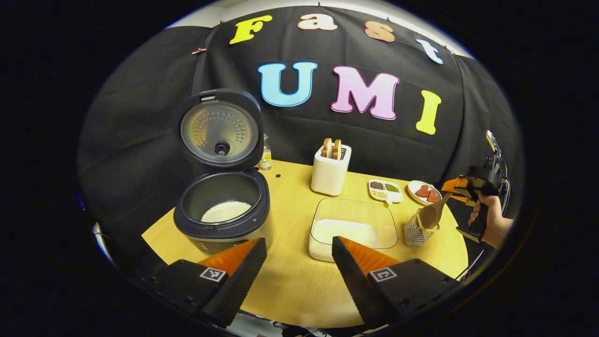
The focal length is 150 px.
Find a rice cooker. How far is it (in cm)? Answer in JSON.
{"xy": [220, 215], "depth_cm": 34.6}
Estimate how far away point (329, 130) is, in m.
0.758
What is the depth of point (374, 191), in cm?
57.1
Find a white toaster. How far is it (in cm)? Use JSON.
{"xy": [330, 171], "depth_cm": 51.2}
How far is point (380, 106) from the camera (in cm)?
62.0
